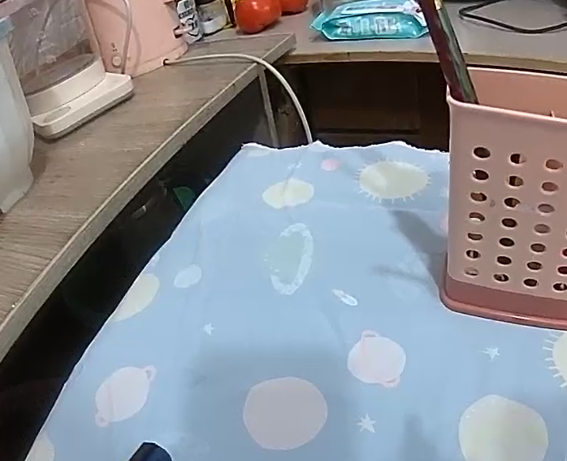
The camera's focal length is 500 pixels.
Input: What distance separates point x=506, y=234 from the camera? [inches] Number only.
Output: 10.4
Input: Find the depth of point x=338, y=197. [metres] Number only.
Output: 0.424
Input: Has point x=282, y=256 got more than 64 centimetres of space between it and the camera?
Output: No
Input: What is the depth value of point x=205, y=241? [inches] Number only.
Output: 16.1
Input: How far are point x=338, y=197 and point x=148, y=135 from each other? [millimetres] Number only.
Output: 229
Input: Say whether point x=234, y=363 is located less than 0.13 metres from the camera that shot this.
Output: No
